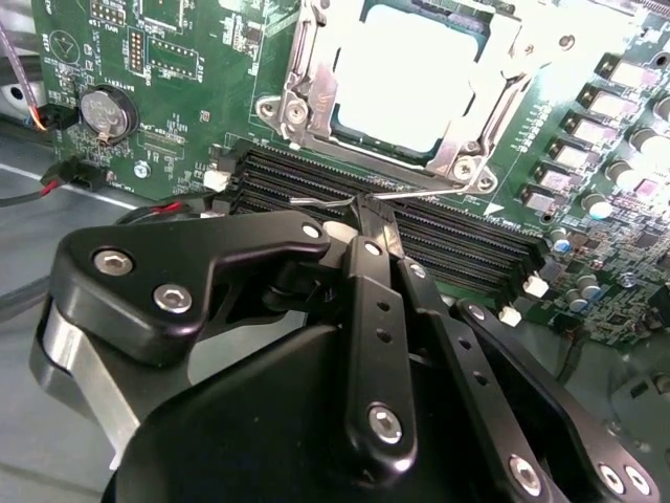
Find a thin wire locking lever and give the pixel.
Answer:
[424, 193]

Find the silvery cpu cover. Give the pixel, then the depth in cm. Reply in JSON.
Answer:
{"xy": [303, 89], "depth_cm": 15.8}

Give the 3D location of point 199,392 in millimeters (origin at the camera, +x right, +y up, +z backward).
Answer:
(-21, -22, -65)

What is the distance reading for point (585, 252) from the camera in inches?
7.23

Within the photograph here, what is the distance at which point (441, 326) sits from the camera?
9.7 cm

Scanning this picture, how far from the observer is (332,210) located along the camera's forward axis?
0.598 ft

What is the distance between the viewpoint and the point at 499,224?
18.2cm

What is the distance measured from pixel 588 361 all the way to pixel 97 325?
0.716 feet

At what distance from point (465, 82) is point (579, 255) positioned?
0.323ft

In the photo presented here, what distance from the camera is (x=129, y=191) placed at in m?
0.202

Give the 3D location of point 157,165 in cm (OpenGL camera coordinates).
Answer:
(-8.2, 3.9, -19.1)

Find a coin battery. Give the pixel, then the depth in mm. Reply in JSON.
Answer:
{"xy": [109, 113], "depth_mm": 172}

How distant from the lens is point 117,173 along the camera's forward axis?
0.197 m

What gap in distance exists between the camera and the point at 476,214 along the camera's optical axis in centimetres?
18.1

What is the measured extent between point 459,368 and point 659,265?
15.5 centimetres

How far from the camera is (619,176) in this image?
15.4 centimetres

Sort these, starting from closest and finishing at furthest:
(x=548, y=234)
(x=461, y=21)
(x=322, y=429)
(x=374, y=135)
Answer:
(x=322, y=429), (x=461, y=21), (x=374, y=135), (x=548, y=234)

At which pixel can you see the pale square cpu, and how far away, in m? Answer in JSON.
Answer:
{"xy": [412, 69], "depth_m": 0.143}

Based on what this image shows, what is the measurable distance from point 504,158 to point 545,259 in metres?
0.045

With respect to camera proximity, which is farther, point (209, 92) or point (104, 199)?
point (104, 199)

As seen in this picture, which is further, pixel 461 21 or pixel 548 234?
pixel 548 234
